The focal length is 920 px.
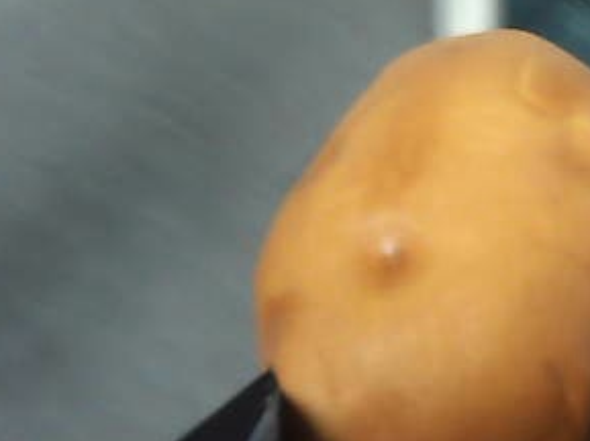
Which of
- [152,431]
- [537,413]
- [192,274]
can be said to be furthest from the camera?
[192,274]

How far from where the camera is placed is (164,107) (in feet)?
2.21

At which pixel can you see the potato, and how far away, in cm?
(462,282), 11.2 cm

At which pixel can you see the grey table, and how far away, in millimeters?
[64, 101], 691 millimeters

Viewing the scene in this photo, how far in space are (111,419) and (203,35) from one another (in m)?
0.29

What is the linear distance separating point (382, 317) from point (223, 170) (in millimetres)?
534

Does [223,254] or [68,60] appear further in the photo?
[68,60]

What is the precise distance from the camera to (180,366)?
0.58m

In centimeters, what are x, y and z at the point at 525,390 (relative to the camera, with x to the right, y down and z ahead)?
(2.8, 2.1, 11.1)

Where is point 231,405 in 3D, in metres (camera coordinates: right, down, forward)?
(-0.008, 0.023, 0.118)

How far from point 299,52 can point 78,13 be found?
0.17 metres

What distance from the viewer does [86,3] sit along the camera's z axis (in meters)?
0.73

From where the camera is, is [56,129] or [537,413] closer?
[537,413]

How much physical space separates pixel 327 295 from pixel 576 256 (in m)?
0.03

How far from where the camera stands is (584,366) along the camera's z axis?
117mm

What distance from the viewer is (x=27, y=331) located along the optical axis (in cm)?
60.9

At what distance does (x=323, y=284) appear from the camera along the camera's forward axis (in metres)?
0.12

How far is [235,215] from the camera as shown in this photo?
2.045ft

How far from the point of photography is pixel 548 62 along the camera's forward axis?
13.5 cm
